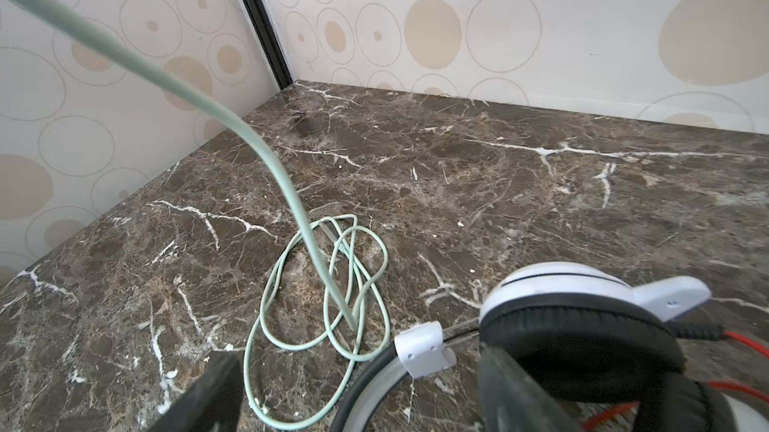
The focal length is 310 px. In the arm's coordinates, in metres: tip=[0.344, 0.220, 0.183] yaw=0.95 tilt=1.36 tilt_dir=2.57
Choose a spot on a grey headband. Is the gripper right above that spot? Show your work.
Grey headband: pixel (367, 390)
Going straight down, the gripper lands: below the picture
Error right in the picture: about -0.027 m
Error up in the picture: about 0.042 m
Picture right, in the arm's axes = (cos(yaw), sin(yaw)) = (cos(0.95), sin(0.95)) = (0.582, 0.813)
Picture up, in the arm's axes = (-sin(yaw), cos(yaw)) = (-0.813, 0.582)
Move = error right * picture right + error up * picture up = -0.027 * (0.582, 0.813) + 0.042 * (-0.813, 0.582) = (-0.050, 0.002) m
New position = tip + move = (0.344, 0.220) + (-0.050, 0.002) = (0.294, 0.222) m
Distance to move = sqrt((-0.050)^2 + 0.002^2) = 0.050 m
Lined up (within 0.02 m)? 0.050 >= 0.02, so no
